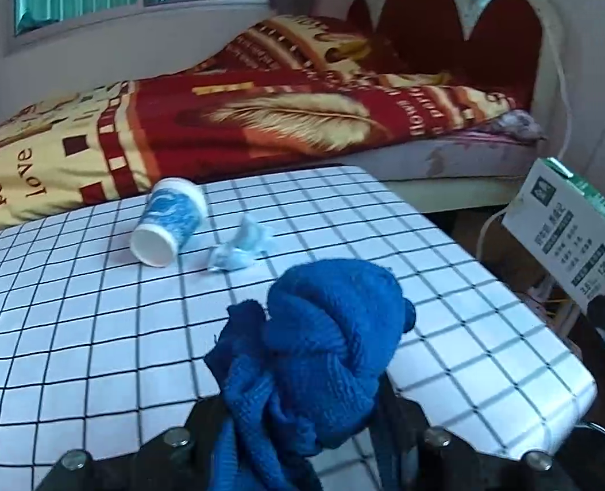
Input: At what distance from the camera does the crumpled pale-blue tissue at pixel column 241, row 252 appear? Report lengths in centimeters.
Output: approximately 34.1 cm
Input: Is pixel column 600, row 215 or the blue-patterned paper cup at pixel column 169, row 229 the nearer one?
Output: pixel column 600, row 215
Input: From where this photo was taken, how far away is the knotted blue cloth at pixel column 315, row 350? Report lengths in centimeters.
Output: approximately 8.9 cm
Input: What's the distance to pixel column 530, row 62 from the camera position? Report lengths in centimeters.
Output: approximately 80.4 cm
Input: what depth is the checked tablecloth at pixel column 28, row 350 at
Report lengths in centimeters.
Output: approximately 24.5 cm
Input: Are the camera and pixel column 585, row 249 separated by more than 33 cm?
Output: nope
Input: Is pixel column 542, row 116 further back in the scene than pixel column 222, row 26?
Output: nope
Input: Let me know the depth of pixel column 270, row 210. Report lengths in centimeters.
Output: approximately 46.2 cm
